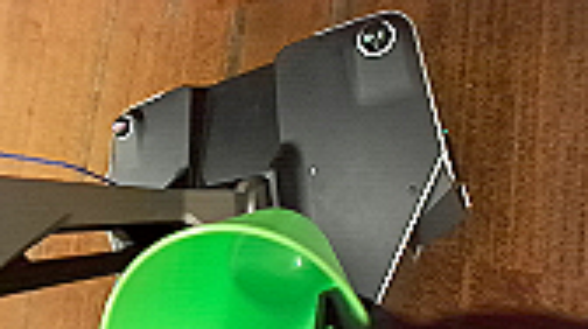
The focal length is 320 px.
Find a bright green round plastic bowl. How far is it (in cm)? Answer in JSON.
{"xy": [236, 274], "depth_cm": 17.9}
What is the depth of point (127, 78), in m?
1.117
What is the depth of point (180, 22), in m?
1.043
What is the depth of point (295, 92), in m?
0.504
